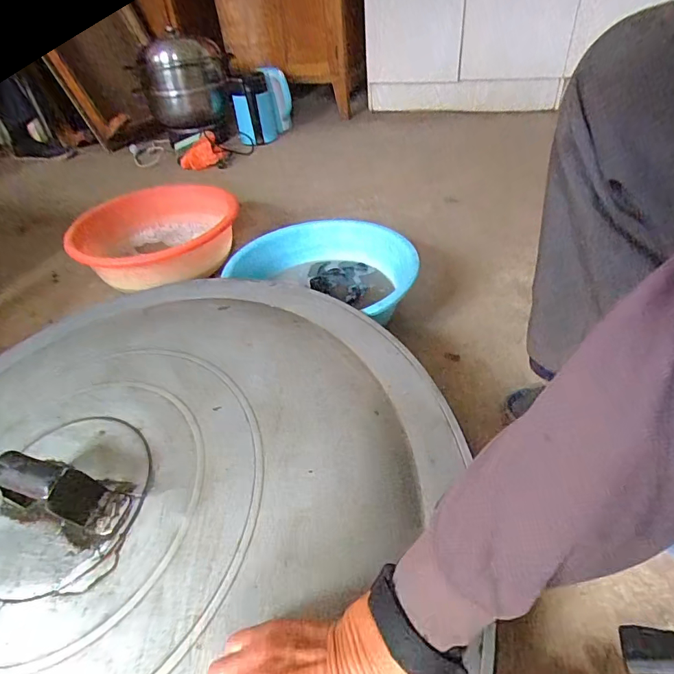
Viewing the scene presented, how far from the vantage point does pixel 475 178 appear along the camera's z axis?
127.7 cm

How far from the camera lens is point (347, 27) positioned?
1.363m

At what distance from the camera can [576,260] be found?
0.407 metres

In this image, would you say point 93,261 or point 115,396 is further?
point 93,261

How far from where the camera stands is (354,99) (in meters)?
2.141

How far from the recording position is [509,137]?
5.358 ft

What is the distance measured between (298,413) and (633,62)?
0.417m

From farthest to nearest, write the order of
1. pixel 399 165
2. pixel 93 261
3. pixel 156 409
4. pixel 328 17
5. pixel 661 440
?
pixel 399 165
pixel 328 17
pixel 93 261
pixel 156 409
pixel 661 440

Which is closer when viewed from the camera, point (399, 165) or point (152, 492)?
point (152, 492)

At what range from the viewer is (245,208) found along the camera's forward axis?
1196 mm

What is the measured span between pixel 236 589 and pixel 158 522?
0.099 metres

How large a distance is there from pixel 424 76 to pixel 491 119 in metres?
0.349

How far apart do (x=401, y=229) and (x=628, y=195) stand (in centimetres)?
84.3

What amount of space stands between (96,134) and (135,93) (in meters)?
0.417

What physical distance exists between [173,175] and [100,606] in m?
1.505

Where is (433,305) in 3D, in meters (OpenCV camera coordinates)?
(0.190, -0.063, 0.863)

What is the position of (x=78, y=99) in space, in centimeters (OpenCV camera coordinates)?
(-96.3, -88.3, 163.4)

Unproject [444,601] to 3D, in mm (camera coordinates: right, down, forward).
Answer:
(61, 150, 249)

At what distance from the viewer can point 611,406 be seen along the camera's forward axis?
21.3cm

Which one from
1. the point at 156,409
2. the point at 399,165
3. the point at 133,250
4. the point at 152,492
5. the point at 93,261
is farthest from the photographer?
the point at 399,165

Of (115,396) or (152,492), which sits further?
(115,396)

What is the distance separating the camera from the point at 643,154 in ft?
1.006

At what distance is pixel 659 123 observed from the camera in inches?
11.73
